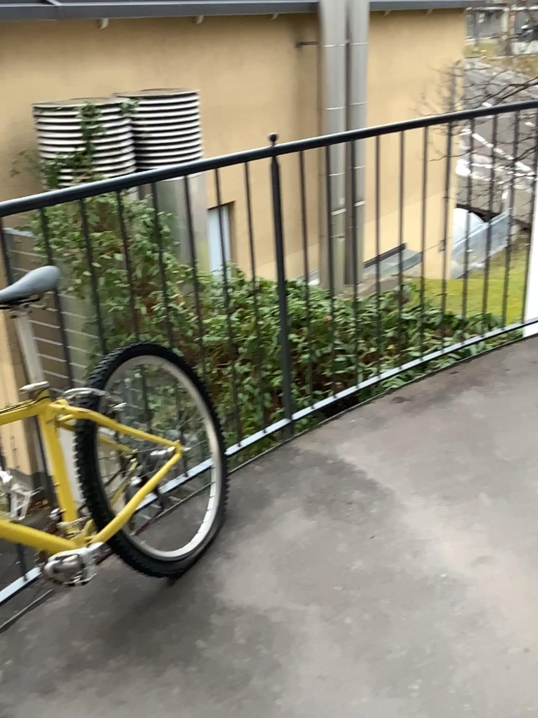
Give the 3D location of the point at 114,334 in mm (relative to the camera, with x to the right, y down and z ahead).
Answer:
(-431, -69, 2245)

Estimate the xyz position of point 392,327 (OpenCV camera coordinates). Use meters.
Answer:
(0.50, -0.13, 3.27)

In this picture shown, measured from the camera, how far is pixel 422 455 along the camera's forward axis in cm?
274

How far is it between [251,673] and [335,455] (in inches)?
40.4

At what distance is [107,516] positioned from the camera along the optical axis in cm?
202

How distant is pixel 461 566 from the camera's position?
85.9 inches

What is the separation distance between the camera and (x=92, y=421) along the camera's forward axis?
2026mm

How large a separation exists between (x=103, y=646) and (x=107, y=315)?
2.83 feet

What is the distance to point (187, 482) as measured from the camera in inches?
95.0

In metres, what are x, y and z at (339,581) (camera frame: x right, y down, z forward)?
(0.19, 0.59, 2.14)

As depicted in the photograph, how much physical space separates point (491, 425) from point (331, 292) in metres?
0.75

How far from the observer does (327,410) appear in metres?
3.02

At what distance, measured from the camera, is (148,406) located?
7.56 feet

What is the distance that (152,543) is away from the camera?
89.2 inches

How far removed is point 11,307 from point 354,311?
4.87ft

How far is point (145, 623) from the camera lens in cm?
200
